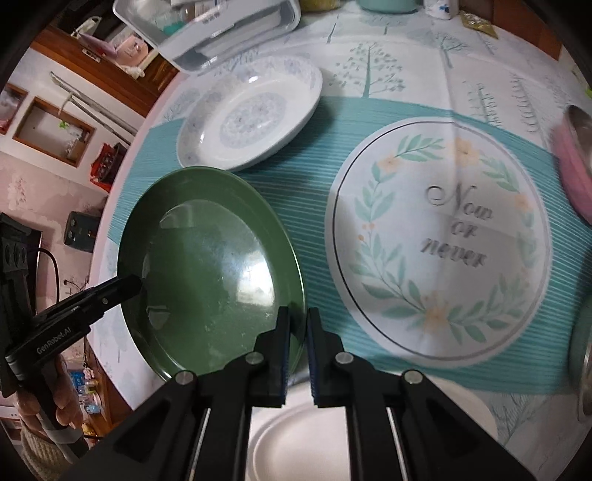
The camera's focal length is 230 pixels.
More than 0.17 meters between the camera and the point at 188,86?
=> yes
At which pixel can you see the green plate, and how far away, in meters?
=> 210,266, 0.153 meters
